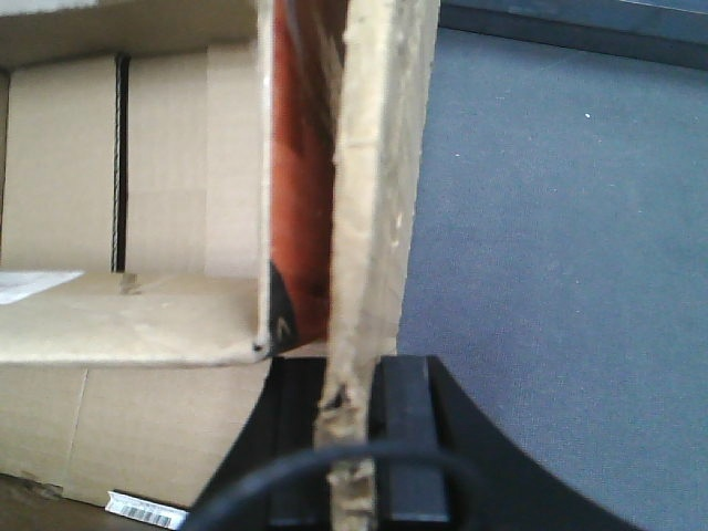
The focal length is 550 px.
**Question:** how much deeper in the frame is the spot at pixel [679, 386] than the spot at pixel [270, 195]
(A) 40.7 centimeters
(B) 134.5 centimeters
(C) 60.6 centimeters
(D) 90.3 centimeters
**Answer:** (A) 40.7 centimeters

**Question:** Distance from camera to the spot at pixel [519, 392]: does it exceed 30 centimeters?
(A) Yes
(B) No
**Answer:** (A) Yes

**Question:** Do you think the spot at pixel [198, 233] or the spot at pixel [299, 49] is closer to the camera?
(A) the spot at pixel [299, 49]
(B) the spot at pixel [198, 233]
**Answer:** (A) the spot at pixel [299, 49]

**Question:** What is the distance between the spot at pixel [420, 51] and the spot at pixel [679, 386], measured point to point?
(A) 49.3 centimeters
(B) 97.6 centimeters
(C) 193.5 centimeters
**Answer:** (A) 49.3 centimeters

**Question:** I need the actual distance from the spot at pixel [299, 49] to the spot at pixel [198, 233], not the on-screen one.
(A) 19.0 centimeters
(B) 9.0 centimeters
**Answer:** (A) 19.0 centimeters

